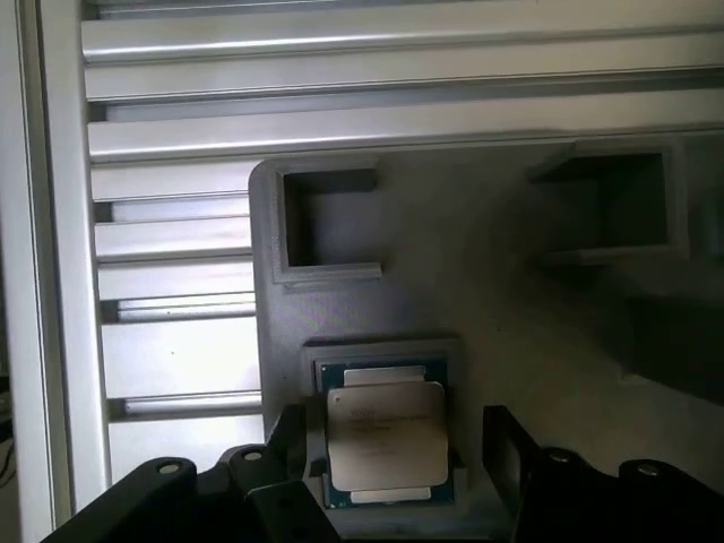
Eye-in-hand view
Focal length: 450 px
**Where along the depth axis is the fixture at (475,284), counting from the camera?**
Around 16.9 centimeters.

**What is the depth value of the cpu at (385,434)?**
Around 15.3 centimeters.

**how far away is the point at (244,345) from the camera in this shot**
Around 17.4 centimeters.

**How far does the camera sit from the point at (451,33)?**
Around 17.4 centimeters.

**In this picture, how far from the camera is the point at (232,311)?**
Around 17.5 centimeters.

